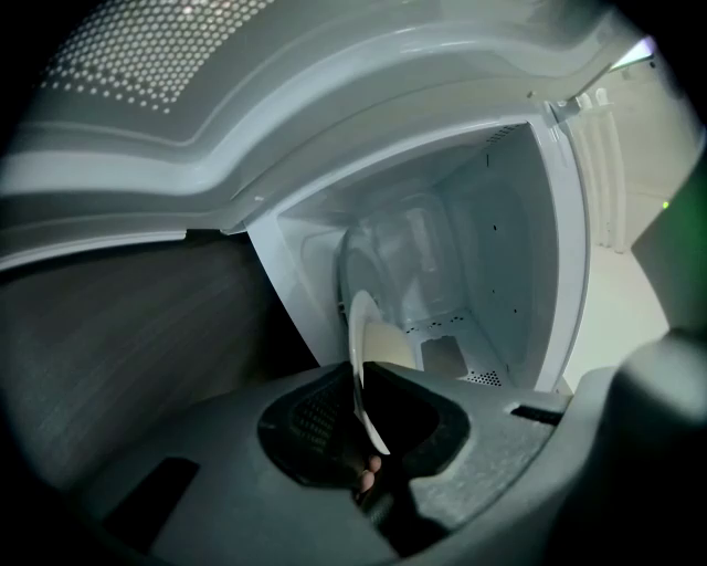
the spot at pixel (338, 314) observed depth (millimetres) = 157
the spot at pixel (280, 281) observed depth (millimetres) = 125
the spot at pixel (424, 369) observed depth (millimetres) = 258
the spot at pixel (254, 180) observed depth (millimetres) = 67
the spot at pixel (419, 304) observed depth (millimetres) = 394
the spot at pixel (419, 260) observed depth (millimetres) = 360
